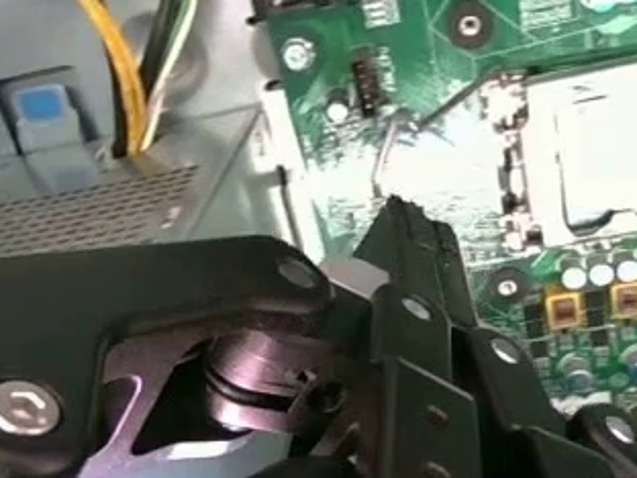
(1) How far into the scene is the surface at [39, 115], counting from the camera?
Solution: 23.6cm
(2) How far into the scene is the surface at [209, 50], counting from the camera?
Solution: 22.2cm
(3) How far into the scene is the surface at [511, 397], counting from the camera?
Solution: 11.4cm
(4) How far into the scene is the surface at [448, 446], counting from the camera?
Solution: 8.6cm
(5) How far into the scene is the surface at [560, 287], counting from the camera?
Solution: 22.8cm
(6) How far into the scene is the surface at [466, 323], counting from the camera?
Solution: 13.2cm
